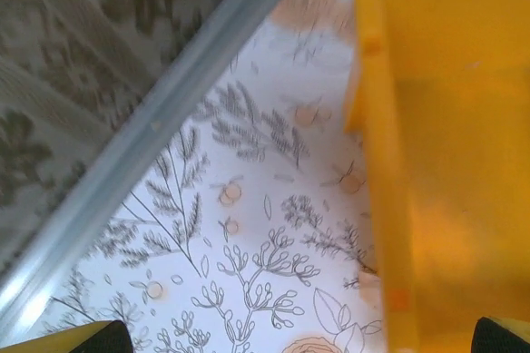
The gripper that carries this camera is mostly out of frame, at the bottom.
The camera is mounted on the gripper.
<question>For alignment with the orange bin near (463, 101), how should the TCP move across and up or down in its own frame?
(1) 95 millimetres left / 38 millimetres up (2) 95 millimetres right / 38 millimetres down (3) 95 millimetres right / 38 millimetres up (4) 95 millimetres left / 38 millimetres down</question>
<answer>3</answer>
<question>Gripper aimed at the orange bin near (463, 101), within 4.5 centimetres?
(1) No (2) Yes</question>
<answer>1</answer>
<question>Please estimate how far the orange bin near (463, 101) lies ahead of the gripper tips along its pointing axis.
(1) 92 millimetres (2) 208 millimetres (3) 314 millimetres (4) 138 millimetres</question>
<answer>4</answer>
